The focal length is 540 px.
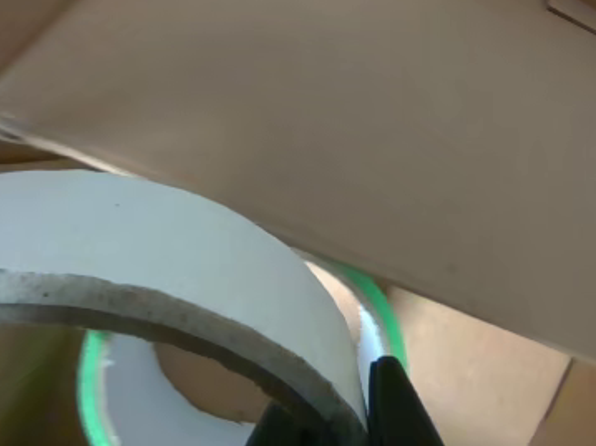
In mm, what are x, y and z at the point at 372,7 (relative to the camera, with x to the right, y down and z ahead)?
(20, -58, 140)

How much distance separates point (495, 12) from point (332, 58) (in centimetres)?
6.6

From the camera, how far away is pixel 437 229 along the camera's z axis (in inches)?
4.29

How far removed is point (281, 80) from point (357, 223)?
1.45 inches

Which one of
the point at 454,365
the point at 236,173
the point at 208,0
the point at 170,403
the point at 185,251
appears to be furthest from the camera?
the point at 454,365

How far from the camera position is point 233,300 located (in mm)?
66

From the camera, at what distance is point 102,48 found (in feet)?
0.355

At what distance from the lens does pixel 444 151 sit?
12.0 centimetres

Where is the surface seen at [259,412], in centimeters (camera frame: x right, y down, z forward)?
(-1.2, 6.4, 18.8)

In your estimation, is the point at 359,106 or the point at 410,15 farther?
the point at 410,15

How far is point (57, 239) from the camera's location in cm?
6.5

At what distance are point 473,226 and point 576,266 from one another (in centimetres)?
2.6

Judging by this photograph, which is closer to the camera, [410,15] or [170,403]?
[410,15]

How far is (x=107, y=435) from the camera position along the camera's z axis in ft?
0.485

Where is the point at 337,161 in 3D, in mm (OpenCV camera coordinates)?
(8, -13, 110)

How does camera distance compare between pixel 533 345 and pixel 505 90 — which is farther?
pixel 533 345

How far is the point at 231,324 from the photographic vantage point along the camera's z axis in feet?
0.211

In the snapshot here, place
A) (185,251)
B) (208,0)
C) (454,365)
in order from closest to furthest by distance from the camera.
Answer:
(185,251), (208,0), (454,365)

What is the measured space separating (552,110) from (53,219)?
12.6 cm

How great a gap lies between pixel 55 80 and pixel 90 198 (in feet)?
0.137

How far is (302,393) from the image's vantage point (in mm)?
68

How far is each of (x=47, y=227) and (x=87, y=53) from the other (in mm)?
54

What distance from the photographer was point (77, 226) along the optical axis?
0.067 meters
